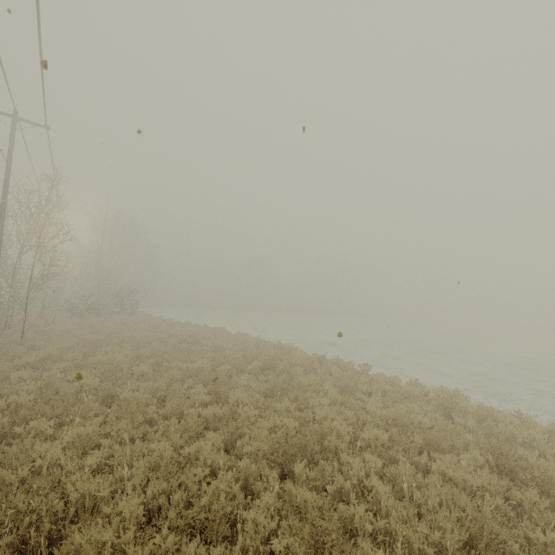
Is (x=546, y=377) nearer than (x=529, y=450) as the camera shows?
No

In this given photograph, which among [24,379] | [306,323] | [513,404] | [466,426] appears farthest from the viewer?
[306,323]

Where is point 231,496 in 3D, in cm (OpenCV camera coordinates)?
(-69, 324, 410)

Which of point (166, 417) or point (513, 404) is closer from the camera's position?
point (166, 417)

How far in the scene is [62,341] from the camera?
13922mm

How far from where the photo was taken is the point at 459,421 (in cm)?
755

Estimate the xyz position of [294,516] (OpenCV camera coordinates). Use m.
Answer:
(0.23, 3.29, 3.82)

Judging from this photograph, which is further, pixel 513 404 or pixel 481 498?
pixel 513 404

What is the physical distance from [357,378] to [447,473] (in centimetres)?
532

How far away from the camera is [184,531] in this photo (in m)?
3.62

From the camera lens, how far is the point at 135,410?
6.30m

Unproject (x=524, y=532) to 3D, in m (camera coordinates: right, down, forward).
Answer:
(3.52, 3.64, 3.96)

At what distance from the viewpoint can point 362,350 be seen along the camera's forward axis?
1988cm

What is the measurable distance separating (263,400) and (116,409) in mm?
3570

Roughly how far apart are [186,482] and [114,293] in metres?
30.2

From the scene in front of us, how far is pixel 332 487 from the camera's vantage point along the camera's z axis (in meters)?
4.67

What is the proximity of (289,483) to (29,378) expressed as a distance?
8680 millimetres

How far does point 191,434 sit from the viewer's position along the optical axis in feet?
19.5

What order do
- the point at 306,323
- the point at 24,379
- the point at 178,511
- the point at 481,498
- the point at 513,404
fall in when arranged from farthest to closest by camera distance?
the point at 306,323 → the point at 513,404 → the point at 24,379 → the point at 481,498 → the point at 178,511
